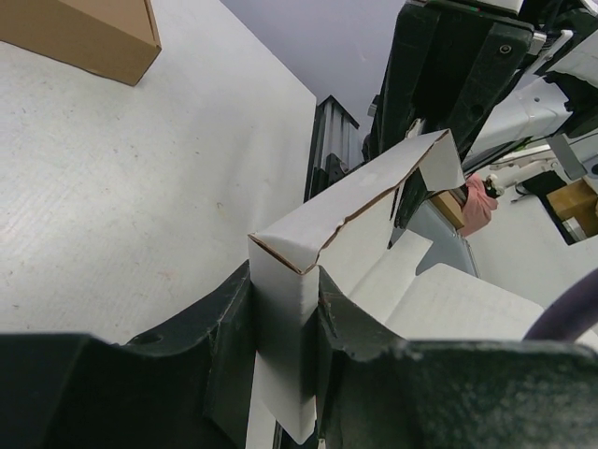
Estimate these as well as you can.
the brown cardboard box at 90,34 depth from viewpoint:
29 centimetres.
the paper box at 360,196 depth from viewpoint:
14 centimetres.
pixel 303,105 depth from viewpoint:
64 centimetres.
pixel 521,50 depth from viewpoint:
19 centimetres.
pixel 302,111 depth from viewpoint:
62 centimetres.
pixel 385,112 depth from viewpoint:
23 centimetres.
